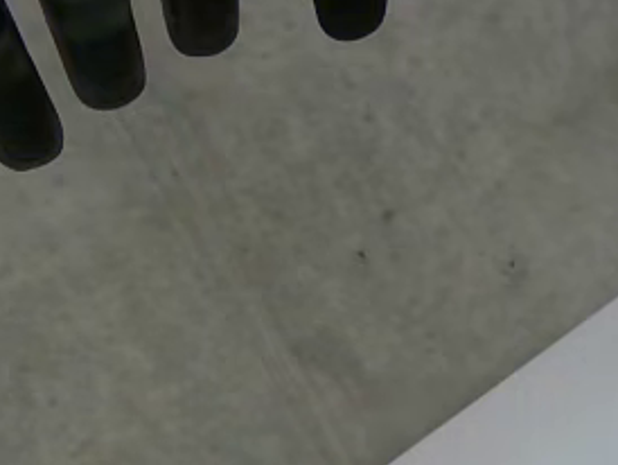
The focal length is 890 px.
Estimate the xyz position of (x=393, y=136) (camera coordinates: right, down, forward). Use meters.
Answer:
(0.069, -0.075, 0.728)

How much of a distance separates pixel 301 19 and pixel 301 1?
0.045 ft

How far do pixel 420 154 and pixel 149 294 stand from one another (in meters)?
0.246

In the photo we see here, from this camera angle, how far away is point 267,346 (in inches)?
26.55

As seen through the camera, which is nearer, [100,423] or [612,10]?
[100,423]

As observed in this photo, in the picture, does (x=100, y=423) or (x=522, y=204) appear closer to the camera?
(x=100, y=423)

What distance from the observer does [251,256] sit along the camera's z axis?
0.681m

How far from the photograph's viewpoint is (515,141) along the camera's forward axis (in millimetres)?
760

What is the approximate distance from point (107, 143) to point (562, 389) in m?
0.371

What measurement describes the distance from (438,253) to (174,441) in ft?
0.849

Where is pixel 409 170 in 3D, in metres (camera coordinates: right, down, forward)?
(0.082, -0.049, 0.728)

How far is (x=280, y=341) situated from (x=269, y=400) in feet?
0.150

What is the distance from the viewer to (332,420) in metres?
0.681

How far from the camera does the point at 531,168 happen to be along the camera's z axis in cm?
76.2

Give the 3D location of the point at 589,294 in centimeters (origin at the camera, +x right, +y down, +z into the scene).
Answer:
(24.7, 5.4, 76.3)

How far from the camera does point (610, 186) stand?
30.85 inches

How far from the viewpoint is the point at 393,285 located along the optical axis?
0.711 meters

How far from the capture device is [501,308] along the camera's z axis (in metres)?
0.737

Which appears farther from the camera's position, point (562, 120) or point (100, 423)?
point (562, 120)

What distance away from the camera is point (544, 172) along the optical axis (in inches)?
30.14

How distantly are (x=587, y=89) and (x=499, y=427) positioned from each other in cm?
33.4
